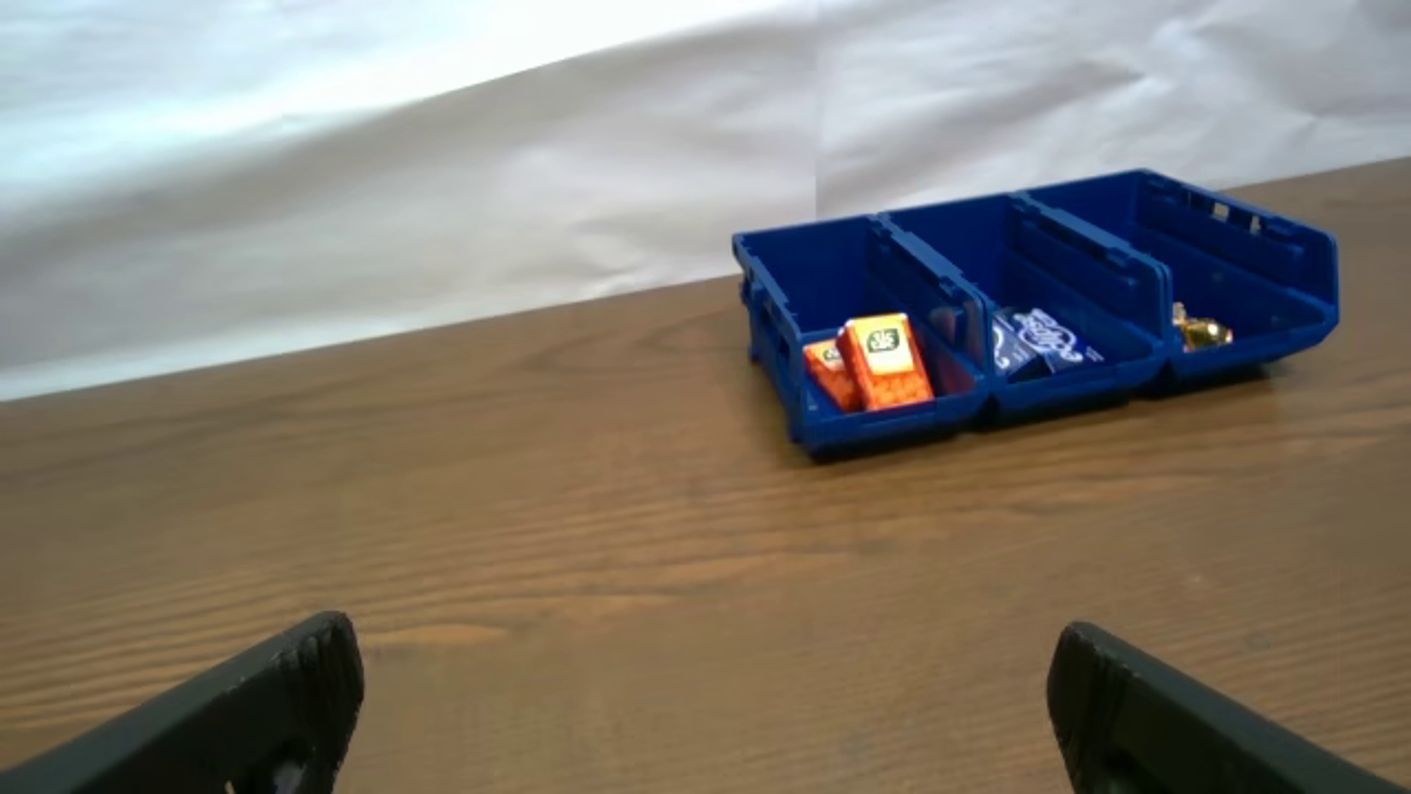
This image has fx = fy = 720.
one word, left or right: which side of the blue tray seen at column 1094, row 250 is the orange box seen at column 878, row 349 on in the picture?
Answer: left
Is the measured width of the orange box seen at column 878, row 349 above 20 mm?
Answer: Yes
